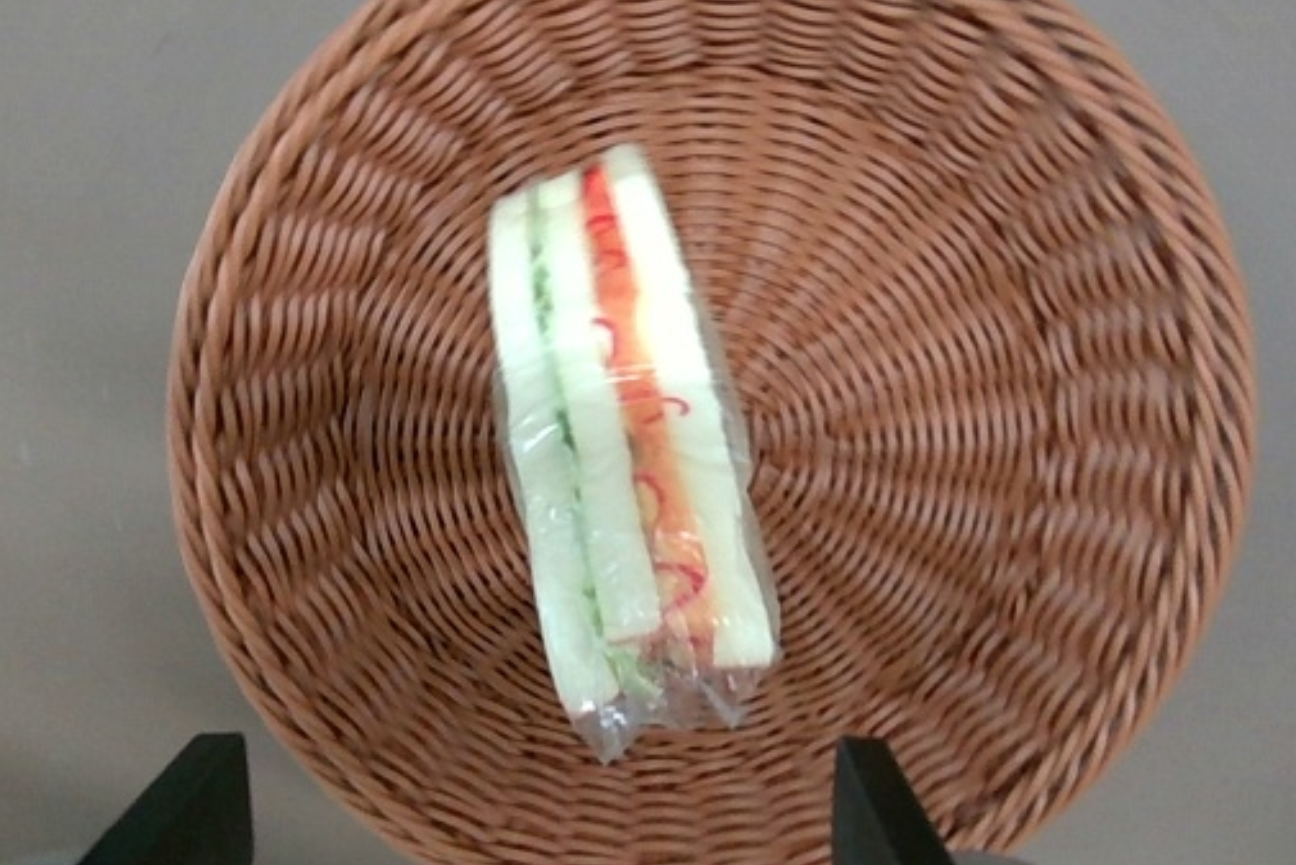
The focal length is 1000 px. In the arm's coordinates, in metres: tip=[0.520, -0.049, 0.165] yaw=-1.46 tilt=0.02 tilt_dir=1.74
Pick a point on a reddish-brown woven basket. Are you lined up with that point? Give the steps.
Reddish-brown woven basket: at (1002, 293)
Spot straight below the gripper: (565, 665)
Error right in the image ≈ 0.124 m
Error up in the image ≈ 0.070 m
Image right, in the arm's axes = (cos(yaw), sin(yaw)) = (cos(-1.46), sin(-1.46)) = (0.111, -0.994)
Image up, in the arm's axes = (-sin(yaw), cos(yaw)) = (0.994, 0.111)
Move = error right × image right + error up × image up = 0.124 × (0.111, -0.994) + 0.070 × (0.994, 0.111) = (0.083, -0.115) m
New position = tip + move = (0.520, -0.049) + (0.083, -0.115) = (0.603, -0.164) m
Distance to move = √(0.083² + (-0.115)²) = 0.142 m
Lined up (within 0.02 m)? 0.142 ≥ 0.02, so no
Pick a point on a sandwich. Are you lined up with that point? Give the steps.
Sandwich: at (622, 437)
Spot straight below the gripper: (565, 665)
Error right in the image ≈ 0.012 m
Error up in the image ≈ 0.042 m
Image right, in the arm's axes = (cos(yaw), sin(yaw)) = (cos(-1.46), sin(-1.46)) = (0.111, -0.994)
Image up, in the arm's axes = (-sin(yaw), cos(yaw)) = (0.994, 0.111)
Move = error right × image right + error up × image up = 0.012 × (0.111, -0.994) + 0.042 × (0.994, 0.111) = (0.043, -0.007) m
New position = tip + move = (0.520, -0.049) + (0.043, -0.007) = (0.563, -0.056) m
Distance to move = √(0.043² + (-0.007)²) = 0.044 m
Lined up (within 0.02 m)? 0.044 ≥ 0.02, so no
